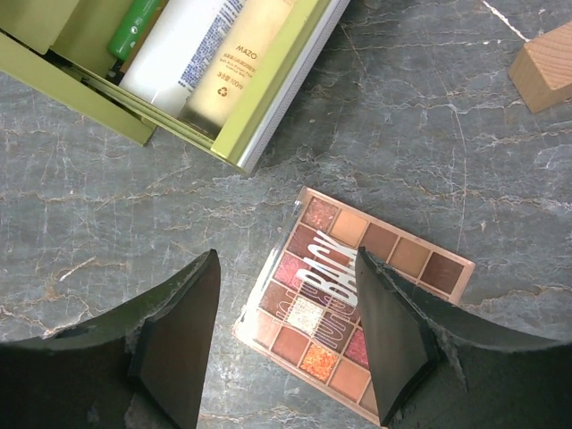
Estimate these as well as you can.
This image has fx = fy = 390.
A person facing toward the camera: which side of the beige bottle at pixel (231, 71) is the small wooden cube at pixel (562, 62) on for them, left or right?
left
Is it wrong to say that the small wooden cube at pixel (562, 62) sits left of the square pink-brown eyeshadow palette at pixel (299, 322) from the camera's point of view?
yes
